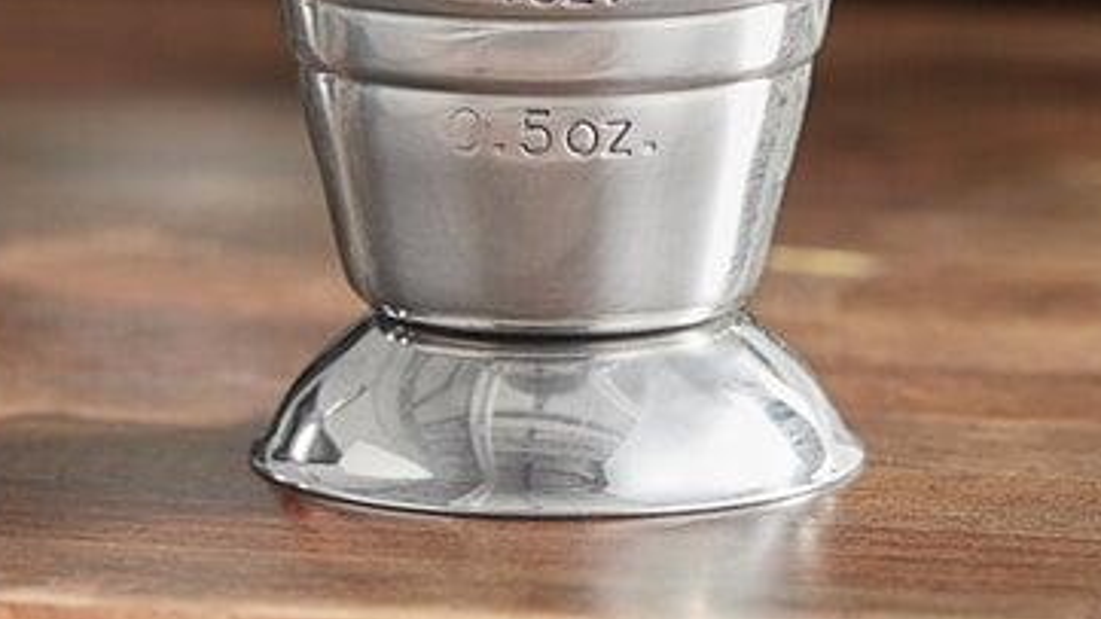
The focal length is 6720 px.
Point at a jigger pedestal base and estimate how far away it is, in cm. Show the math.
Pixel: (559, 425)
Opposite edges: (260, 443), (840, 419)
Size in pixels = √((840 - 260)² + (443 - 419)²) = 580 px
True size ≈ 4.2 cm
Depth = focal length × true size / size in pixels = 6720 × 4.2 / 580 = 48.7 cm
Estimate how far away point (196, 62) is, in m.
0.643
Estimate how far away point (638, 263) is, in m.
0.488
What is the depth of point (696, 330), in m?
0.494
